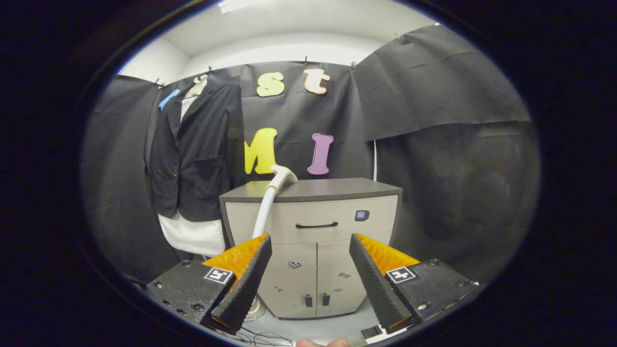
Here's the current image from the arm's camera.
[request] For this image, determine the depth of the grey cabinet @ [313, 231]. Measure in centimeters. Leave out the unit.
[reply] 40.2
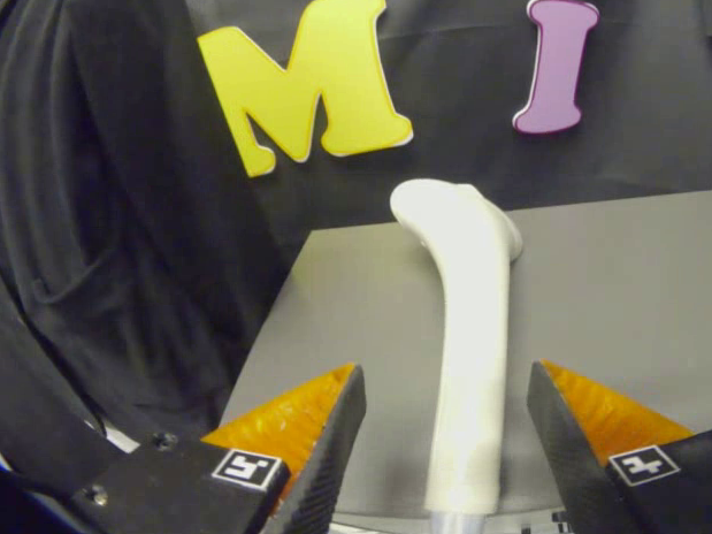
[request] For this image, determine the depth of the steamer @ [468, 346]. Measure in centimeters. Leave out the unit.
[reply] 17.1
